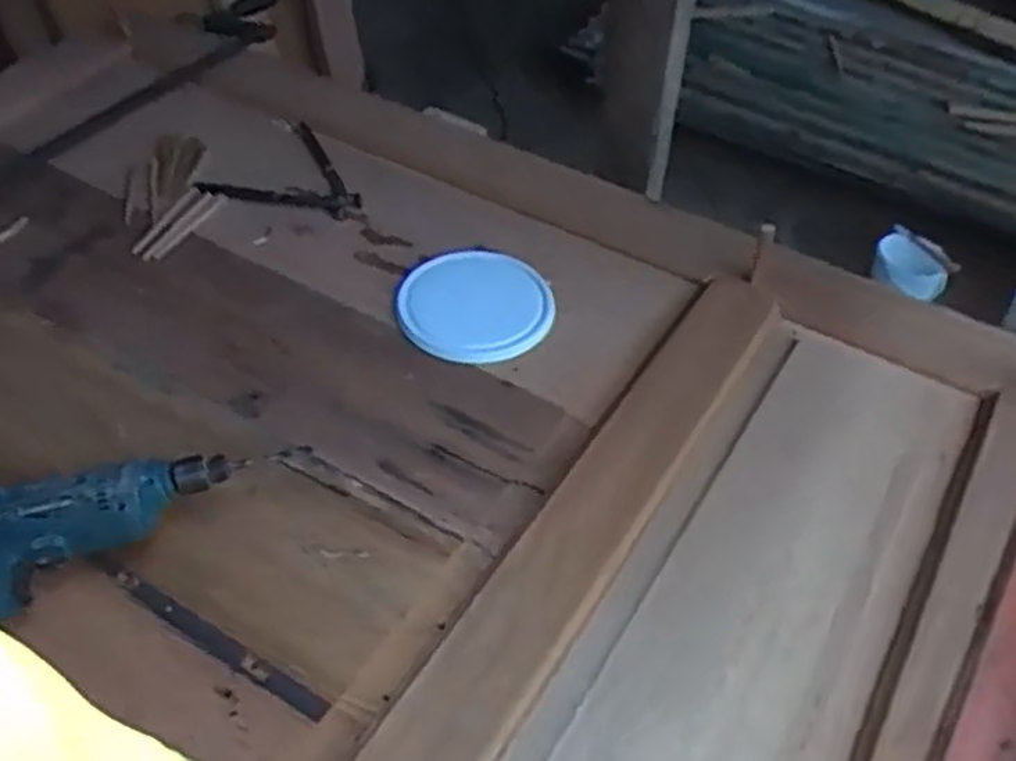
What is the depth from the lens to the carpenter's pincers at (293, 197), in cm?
121.0
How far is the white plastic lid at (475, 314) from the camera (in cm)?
106.5
